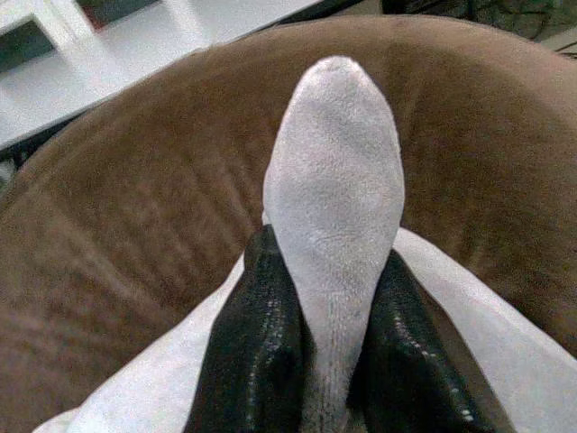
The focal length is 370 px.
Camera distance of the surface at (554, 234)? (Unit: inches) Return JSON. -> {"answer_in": 12.3}
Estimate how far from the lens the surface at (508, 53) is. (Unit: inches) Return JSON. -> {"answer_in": 13.7}
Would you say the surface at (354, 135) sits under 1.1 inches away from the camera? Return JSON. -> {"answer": false}
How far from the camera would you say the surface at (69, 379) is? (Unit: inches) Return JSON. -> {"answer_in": 16.9}
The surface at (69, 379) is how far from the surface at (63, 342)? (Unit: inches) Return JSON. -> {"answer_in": 1.7}
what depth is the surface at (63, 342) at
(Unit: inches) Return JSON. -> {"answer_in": 16.9}
